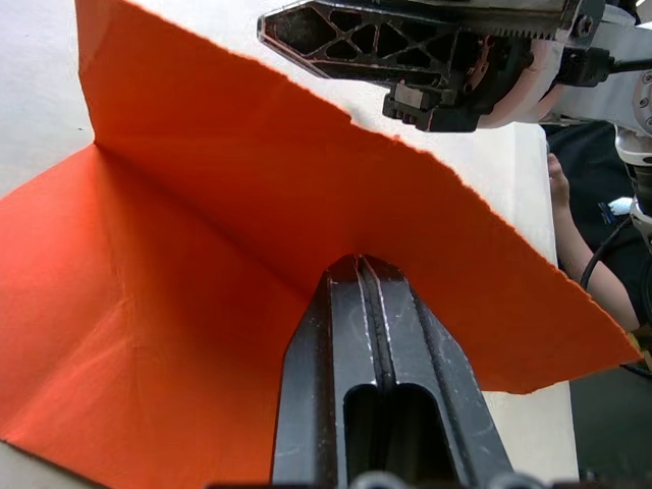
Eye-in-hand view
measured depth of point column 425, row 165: 0.072 m.
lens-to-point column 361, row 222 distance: 0.088 m.
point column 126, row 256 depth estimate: 0.111 m.
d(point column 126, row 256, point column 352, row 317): 0.075 m.
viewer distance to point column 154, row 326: 0.106 m.
